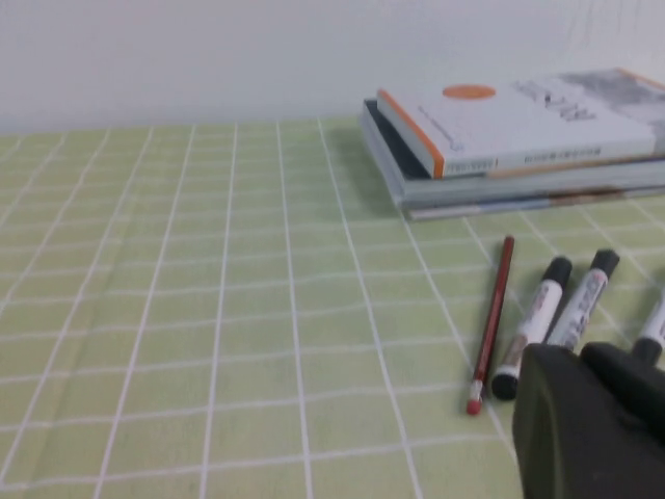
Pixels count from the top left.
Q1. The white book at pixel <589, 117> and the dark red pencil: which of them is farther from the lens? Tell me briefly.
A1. The more distant is the white book.

